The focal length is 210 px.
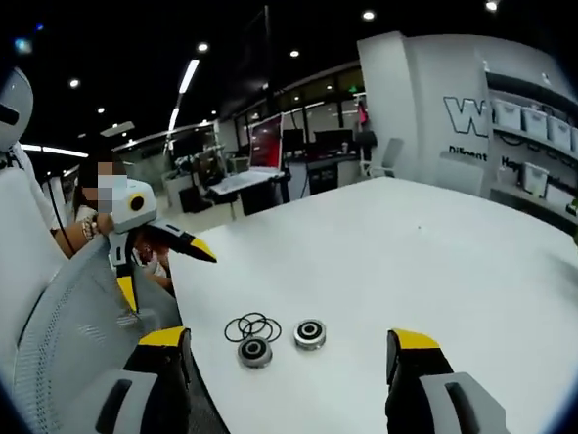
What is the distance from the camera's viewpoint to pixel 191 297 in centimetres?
33.4

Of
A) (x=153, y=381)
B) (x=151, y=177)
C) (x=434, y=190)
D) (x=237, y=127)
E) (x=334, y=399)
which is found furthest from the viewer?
(x=237, y=127)

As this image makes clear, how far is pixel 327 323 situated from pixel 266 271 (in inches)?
6.87

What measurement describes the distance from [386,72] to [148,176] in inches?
200.60

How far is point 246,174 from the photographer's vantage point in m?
0.947

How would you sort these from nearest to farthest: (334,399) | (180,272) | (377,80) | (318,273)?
(334,399) < (318,273) < (180,272) < (377,80)

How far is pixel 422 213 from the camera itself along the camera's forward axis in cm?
58.1

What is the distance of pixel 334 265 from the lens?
39.2 cm

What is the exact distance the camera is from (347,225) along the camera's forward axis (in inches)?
22.17

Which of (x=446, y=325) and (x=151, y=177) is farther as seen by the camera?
(x=151, y=177)

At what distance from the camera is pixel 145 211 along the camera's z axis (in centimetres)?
25.0

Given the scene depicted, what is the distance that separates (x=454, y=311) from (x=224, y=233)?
0.606m

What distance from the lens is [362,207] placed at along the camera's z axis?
686 mm

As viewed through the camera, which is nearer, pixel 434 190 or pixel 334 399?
pixel 334 399

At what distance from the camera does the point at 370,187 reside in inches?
37.02

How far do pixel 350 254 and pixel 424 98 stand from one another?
2418 mm

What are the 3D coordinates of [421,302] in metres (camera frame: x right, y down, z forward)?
(0.209, 0.132, 0.257)

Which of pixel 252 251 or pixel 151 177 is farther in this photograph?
pixel 151 177

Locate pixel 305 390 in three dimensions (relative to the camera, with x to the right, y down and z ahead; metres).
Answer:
(0.018, 0.188, 0.166)

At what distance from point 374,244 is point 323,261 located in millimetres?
133

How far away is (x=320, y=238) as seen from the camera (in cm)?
50.4

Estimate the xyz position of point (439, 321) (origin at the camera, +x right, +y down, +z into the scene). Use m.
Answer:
(0.221, 0.147, 0.213)

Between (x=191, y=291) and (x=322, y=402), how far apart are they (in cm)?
30.6
